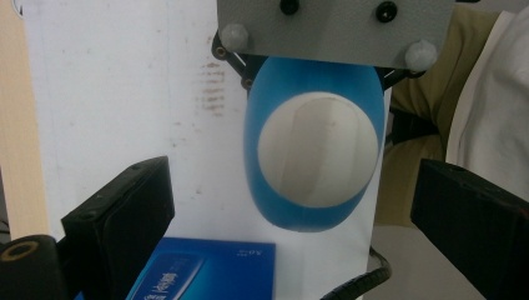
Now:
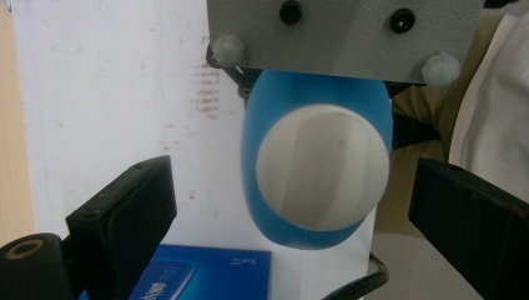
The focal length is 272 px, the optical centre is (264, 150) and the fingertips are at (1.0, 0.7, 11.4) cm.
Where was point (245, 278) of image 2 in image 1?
[251, 269]
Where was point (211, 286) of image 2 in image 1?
[219, 276]
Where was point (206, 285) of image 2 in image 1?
[214, 275]
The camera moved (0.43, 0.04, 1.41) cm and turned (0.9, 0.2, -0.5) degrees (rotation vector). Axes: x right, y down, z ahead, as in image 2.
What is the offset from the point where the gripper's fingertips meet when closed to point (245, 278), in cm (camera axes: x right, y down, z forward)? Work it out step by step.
Same point in image 1: (251, 269)
Lens distortion: small
Without the rotation = (251, 269) rotated by (-0.9, -0.2, 0.5) degrees = (249, 274)
Shift in x = 249 - 245 = 4 px, too small to triangulate
Depth by eye ~ 33.2 cm
Right of the camera = (x - centre x) * depth / focal length = (245 - 264) * 33.2 / 272 = -2.3 cm
Down from the camera = (y - centre y) * depth / focal length = (278 - 150) * 33.2 / 272 = 15.6 cm
From the fingertips = (right, down, depth) - fingertips = (-2.3, 15.6, 33.2) - (1.0, 0.7, 11.4) = (-3.3, 14.9, 21.8) cm
Would the fingertips close on that exact spot? no
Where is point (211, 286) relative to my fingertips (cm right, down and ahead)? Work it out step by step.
Same point in image 1: (219, 276)
Lens distortion: small
Without the rotation = (219, 276) rotated by (-0.9, -0.2, 0.5) degrees = (217, 281)
Shift in x = 217 - 211 = 6 px, too small to triangulate
Depth by eye ~ 31.5 cm
Right of the camera ~ -6.2 cm
Down from the camera ~ 15.9 cm
From the fingertips = (right, down, depth) - fingertips = (-6.2, 15.9, 31.5) - (1.0, 0.7, 11.4) = (-7.2, 15.2, 20.1) cm
Would the fingertips close on that exact spot? no
